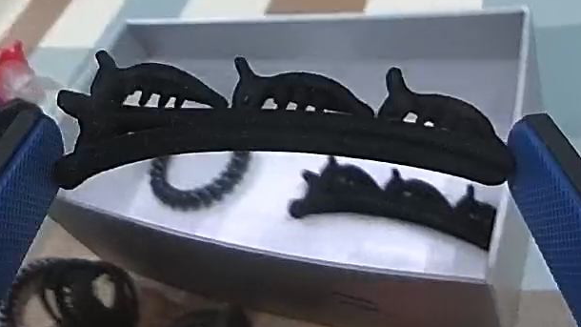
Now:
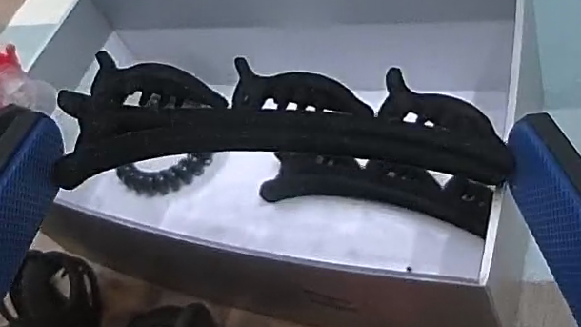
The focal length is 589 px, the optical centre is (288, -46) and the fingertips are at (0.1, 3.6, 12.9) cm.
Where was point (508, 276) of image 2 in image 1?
[509, 285]
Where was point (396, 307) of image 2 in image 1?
[411, 306]
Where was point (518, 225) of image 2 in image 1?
[519, 229]
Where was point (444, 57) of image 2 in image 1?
[454, 91]
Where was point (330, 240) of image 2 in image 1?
[350, 248]
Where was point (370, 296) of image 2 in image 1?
[387, 296]
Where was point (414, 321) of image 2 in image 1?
[427, 320]
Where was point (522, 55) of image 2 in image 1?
[525, 92]
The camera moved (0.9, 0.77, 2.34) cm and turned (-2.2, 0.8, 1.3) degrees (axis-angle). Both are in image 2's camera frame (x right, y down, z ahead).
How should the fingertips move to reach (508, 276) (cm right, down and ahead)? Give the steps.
Same point in image 1: (509, 285)
Lens distortion: too large to triangulate
Estimated depth ~ 11.8 cm
Right of the camera ~ 5.2 cm
Down from the camera ~ 7.7 cm
Offset = (right, down, depth) - fingertips = (5.2, 7.7, 11.8) - (0.1, 3.6, 12.9) = (5.1, 4.1, -1.1) cm
Between the fingers? no
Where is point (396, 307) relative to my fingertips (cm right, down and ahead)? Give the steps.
Same point in image 1: (411, 306)
Lens distortion: too large to triangulate
Estimated depth ~ 11.6 cm
Right of the camera ~ 2.5 cm
Down from the camera ~ 8.1 cm
Offset = (right, down, depth) - fingertips = (2.5, 8.1, 11.6) - (0.1, 3.6, 12.9) = (2.4, 4.5, -1.3) cm
Between the fingers? no
